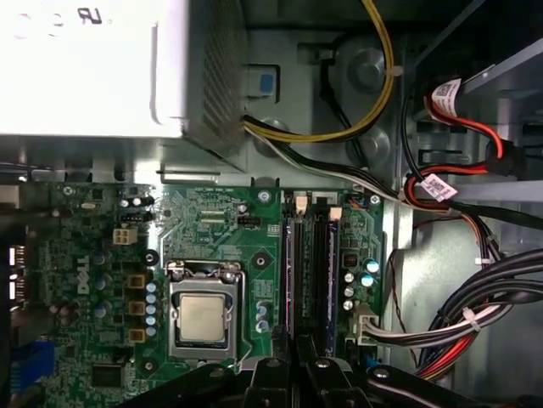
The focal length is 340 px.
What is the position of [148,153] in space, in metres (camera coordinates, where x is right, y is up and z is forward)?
(-0.045, 0.020, 0.122)

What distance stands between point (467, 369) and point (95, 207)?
0.289 meters

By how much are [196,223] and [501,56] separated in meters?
0.184

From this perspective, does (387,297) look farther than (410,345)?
Yes

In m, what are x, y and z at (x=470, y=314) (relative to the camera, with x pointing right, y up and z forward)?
(0.101, -0.054, 0.169)

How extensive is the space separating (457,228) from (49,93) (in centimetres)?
24.5

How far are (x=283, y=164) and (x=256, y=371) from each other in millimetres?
151

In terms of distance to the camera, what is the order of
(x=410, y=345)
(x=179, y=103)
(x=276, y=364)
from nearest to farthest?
(x=179, y=103) < (x=276, y=364) < (x=410, y=345)

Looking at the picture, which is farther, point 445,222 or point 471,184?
point 445,222

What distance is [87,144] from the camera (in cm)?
10.0

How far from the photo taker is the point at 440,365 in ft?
0.565

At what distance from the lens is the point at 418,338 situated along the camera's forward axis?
0.580 ft

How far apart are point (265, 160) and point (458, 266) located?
157 mm

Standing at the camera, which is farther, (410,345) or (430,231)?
(430,231)

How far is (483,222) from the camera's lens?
0.635 ft

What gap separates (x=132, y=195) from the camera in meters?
0.226

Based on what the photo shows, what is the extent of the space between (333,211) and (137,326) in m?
0.151

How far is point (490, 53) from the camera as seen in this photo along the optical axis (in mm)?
141

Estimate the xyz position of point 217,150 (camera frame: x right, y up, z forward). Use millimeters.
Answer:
(-20, 22, 126)

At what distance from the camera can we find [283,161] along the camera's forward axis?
230 millimetres

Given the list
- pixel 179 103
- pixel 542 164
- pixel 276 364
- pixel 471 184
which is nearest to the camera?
pixel 179 103

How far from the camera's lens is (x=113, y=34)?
0.081 metres

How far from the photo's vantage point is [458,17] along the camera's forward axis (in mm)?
169
